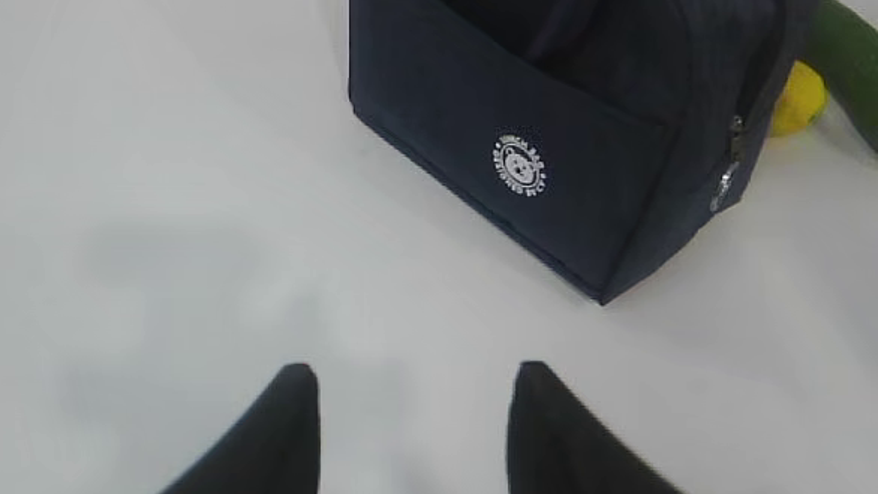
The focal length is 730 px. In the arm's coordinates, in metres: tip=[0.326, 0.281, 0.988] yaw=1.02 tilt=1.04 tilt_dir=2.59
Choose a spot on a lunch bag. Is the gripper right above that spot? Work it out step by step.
Lunch bag: at (577, 50)
Spot straight below the gripper: below the image
Gap right in the image ≈ 0.070 m
Gap up in the image ≈ 0.201 m
Image right, in the arm's axes = (cos(yaw), sin(yaw)) = (cos(1.02), sin(1.02)) = (0.523, 0.852)
Image up, in the arm's axes = (-sin(yaw), cos(yaw)) = (-0.852, 0.523)
Move = gap right × image right + gap up × image up = 0.070 × (0.523, 0.852) + 0.201 × (-0.852, 0.523) = (-0.135, 0.165) m
Goal = tip + move = (0.326, 0.281) + (-0.135, 0.165) = (0.191, 0.446) m
Length of the move = √((-0.135)² + 0.165²) = 0.213 m
Lined up (within 0.02 m)? 0.213 ≥ 0.02, so no
